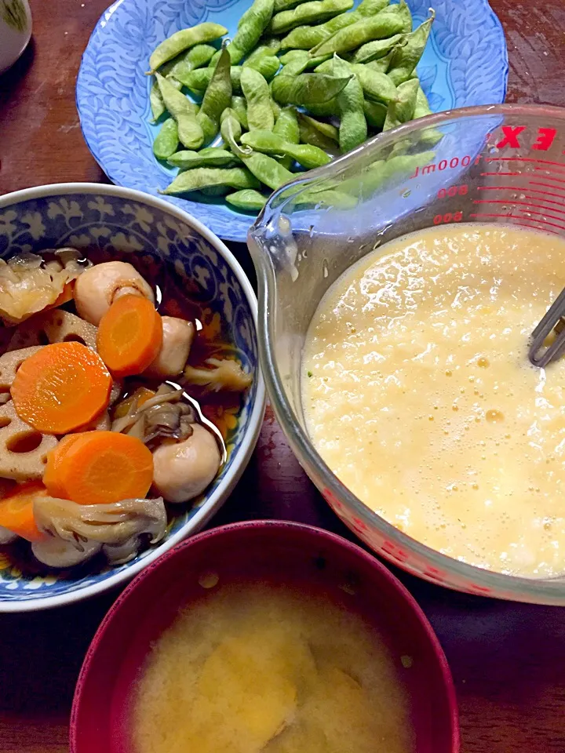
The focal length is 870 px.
| the edamame pod at <211, 180> camera range | 41 centimetres |
| farther object (the green edamame at <216, 97> | the carrot slice at <61, 387>) | the green edamame |
| the mushroom at <102, 525> camera depth | 31 centimetres |
| sensor-to-orange carrot round at <103, 468> distance | 32 centimetres |
| nearer of the point at <555, 28> and the point at <302, 336> | the point at <302, 336> |
